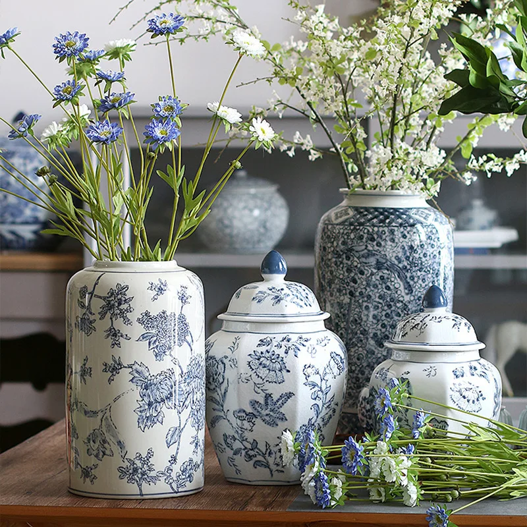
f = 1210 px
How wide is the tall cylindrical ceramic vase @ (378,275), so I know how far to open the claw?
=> about 0.7 ft
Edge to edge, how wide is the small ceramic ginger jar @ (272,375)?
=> about 0.6 ft
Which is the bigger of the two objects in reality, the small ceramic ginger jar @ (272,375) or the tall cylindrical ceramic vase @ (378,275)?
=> the tall cylindrical ceramic vase
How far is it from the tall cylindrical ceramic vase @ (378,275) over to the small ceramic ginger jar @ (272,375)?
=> about 1.0 ft
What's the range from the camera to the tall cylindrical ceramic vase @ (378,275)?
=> about 6.0 ft
